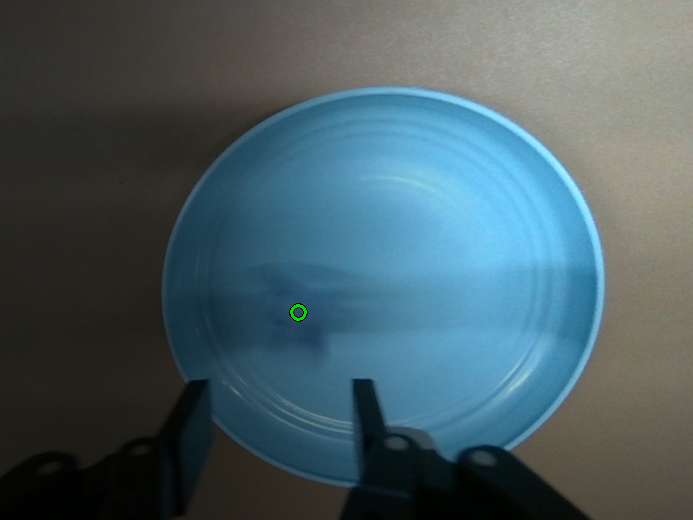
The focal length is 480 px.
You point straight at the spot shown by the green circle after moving 0.5 centimetres to the right and 0.9 centimetres up.
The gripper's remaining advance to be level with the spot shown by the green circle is 7.4 centimetres.
